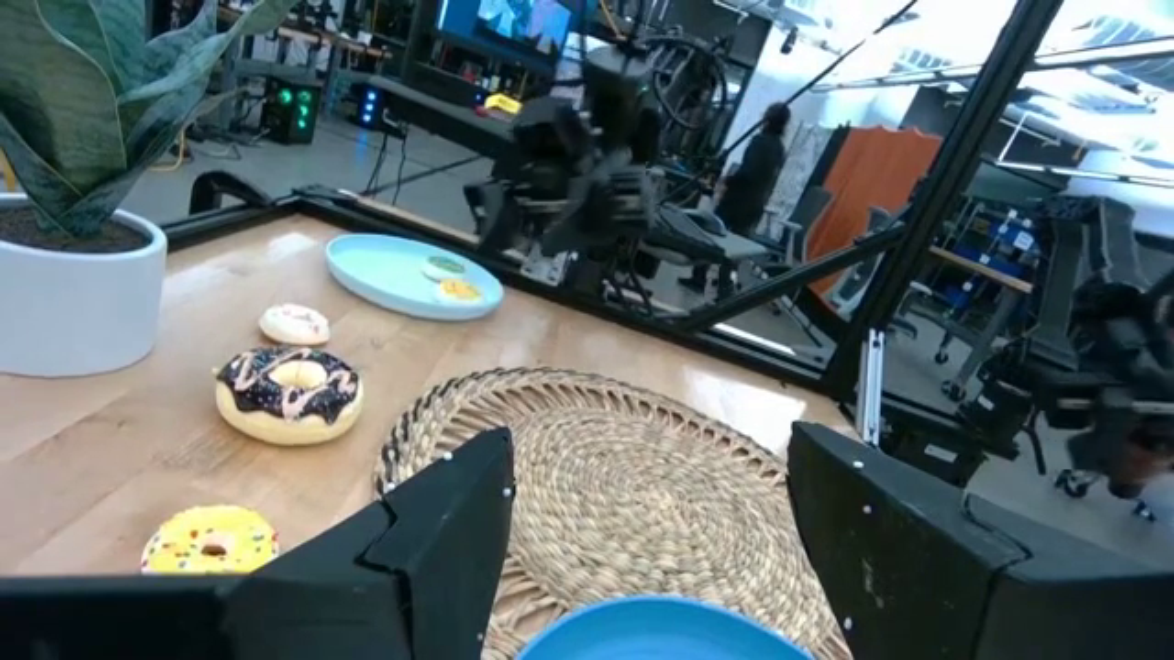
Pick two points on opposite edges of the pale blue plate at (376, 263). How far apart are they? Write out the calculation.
Real span ≈ 17.9 cm
Edges: (327, 253), (500, 302)
Span in pixels = √((500 − 327)² + (302 − 253)²) = 180 px
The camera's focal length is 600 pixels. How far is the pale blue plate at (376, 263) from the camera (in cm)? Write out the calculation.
Depth = focal length × real span / span in pixels = 600 × 17.9 / 180 = 59.7 cm
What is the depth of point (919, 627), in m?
0.070
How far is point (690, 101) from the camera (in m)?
0.761
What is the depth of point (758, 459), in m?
0.534
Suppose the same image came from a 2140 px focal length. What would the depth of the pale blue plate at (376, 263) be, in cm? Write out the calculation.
Depth = focal length × real span / span in pixels = 2140 × 17.9 / 180 = 212.8 cm
